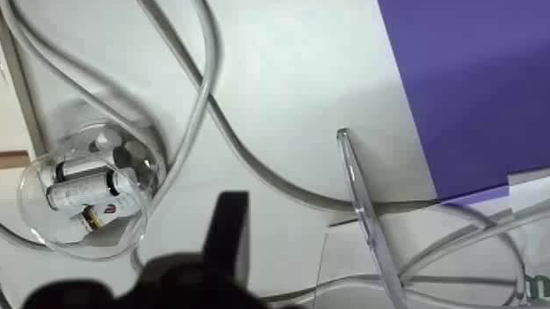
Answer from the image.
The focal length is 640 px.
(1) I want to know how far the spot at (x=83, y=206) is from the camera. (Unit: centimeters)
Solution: About 61.1 centimeters.
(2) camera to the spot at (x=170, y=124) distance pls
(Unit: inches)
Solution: About 23.8 inches.
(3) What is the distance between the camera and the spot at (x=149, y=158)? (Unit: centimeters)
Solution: About 61.7 centimeters.
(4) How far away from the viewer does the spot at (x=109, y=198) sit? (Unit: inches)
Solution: About 23.6 inches.
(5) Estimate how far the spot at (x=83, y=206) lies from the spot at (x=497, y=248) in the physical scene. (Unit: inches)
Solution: About 15.7 inches.
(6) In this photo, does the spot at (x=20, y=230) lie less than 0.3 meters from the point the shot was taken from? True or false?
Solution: False.
